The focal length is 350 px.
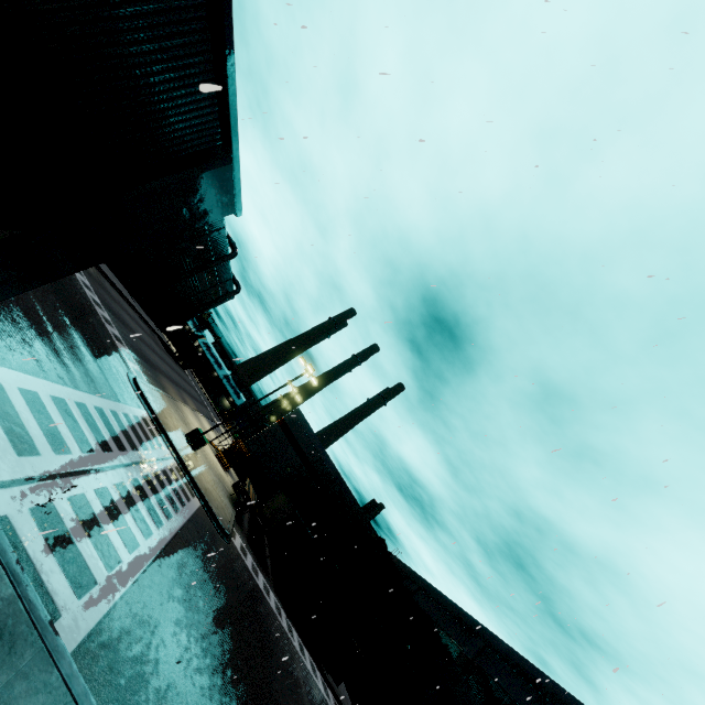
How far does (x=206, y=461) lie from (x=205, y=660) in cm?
1971

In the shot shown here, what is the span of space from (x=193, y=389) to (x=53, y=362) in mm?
55648

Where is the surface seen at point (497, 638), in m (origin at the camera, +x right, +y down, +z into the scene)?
(10.41, 20.54, 25.33)

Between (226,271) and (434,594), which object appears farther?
(226,271)

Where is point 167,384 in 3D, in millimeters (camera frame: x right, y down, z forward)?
(-17846, 3143, 34094)

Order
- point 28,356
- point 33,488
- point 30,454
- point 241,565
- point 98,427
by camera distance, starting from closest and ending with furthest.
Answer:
point 33,488
point 30,454
point 28,356
point 98,427
point 241,565

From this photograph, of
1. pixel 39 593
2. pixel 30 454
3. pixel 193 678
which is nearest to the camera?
pixel 39 593

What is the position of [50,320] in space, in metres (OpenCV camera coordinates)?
(-11.29, -1.21, 13.16)

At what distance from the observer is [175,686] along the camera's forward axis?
7469 mm

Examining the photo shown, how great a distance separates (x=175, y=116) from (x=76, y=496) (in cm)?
863

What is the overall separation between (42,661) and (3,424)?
466 centimetres

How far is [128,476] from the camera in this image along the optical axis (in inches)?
458

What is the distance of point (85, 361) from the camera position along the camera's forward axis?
1426cm

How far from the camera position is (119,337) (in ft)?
79.9

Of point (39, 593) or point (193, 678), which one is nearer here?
point (39, 593)

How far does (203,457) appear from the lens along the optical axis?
27.0 m

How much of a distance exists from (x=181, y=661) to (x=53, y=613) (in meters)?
4.17

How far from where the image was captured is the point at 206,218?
14.9 ft

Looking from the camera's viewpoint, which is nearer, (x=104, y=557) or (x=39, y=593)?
(x=39, y=593)

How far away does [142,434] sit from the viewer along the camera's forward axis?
16.0 m

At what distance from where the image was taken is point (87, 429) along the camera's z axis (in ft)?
35.2

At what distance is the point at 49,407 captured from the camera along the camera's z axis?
925 centimetres

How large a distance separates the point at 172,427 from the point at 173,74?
22522 millimetres
